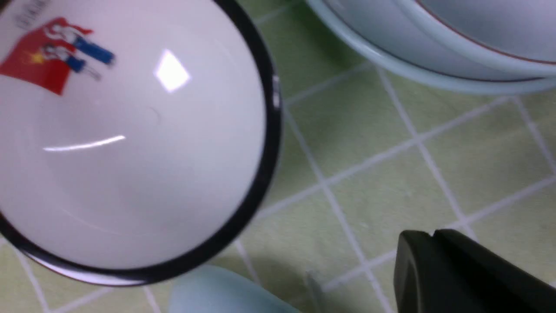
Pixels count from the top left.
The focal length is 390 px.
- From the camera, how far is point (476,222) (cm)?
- 17.3 centimeters
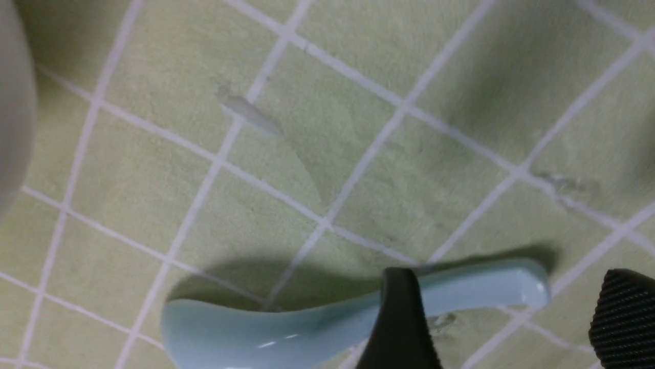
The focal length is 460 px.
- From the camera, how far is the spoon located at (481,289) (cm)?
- 15.9 centimeters
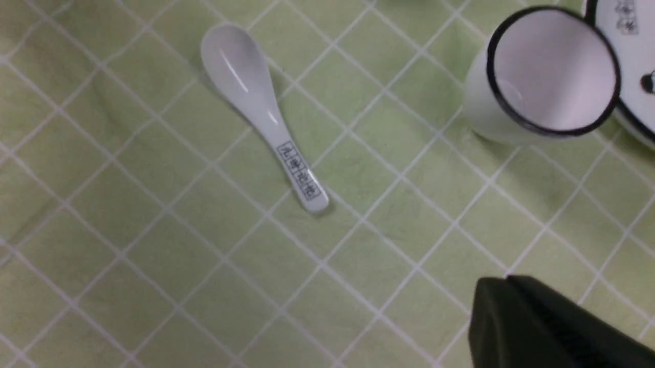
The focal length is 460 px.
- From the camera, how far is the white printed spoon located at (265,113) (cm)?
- 30.1 centimeters
